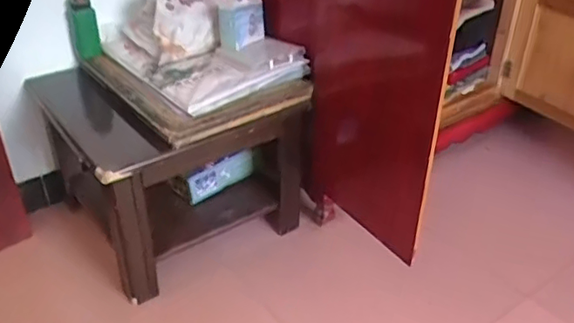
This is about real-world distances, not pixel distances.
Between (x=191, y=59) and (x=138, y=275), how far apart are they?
58.3cm

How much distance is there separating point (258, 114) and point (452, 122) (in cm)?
88.0

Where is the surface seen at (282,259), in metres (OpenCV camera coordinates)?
(-0.016, 0.321, 1.878)

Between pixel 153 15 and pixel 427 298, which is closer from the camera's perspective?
pixel 153 15

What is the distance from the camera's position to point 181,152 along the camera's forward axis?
1.33 metres

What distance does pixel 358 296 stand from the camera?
6.594 feet

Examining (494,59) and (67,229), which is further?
(494,59)

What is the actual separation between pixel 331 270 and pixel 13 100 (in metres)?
1.11

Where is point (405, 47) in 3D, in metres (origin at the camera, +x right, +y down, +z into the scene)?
(0.318, -0.306, 1.546)

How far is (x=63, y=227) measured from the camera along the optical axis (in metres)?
1.66

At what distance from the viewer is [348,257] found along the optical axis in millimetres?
1919

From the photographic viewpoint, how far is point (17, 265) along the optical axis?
156.3 cm

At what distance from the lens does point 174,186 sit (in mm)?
1691

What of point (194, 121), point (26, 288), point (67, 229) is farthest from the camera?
point (67, 229)

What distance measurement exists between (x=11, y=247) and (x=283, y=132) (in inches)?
32.78

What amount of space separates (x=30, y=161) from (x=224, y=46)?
69.6 cm

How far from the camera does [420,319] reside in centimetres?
202.4

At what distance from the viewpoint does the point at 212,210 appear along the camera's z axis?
1.71 meters

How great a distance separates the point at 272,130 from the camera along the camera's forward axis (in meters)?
1.49

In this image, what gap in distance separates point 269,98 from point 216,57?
0.21 metres

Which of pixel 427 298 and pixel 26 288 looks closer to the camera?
pixel 26 288

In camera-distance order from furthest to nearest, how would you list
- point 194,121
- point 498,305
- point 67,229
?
point 498,305
point 67,229
point 194,121

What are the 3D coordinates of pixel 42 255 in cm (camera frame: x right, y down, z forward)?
(-67.6, 25.9, 158.8)
